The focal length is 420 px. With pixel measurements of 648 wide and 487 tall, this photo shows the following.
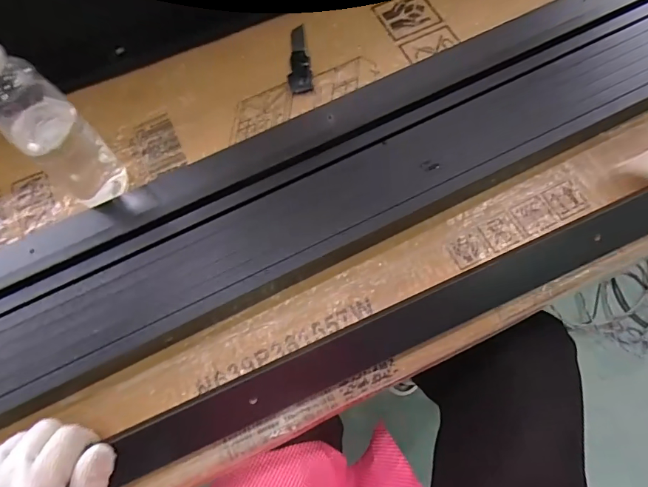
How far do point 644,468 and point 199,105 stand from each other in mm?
1219

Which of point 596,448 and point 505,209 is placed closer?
point 505,209

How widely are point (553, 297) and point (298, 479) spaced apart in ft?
0.952

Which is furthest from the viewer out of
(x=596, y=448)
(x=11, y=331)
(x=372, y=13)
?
(x=596, y=448)

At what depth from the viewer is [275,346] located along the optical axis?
0.368 metres

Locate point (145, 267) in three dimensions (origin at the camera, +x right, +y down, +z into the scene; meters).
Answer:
(-0.153, 0.021, 0.361)

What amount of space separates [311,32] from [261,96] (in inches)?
3.97

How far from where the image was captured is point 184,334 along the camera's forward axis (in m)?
0.375

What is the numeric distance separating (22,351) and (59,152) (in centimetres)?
16.7

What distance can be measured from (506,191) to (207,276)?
0.946 ft

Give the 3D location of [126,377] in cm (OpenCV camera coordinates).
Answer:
(-17.1, 11.6, 36.6)

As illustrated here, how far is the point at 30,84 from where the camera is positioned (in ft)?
1.025

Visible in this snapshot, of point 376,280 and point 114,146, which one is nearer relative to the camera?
point 376,280

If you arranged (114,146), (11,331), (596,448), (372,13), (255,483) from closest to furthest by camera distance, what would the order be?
(11,331) < (255,483) < (114,146) < (372,13) < (596,448)

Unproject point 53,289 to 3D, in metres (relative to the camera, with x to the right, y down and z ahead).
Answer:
(-0.229, 0.039, 0.357)

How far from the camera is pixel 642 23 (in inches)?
15.78

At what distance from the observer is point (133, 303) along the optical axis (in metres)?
0.348

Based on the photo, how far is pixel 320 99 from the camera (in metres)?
0.457

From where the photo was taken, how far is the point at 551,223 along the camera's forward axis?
0.391 metres

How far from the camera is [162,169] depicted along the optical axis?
438 mm

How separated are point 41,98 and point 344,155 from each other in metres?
0.248

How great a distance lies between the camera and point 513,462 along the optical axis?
41.4cm

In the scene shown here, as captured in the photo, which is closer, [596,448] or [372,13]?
[372,13]
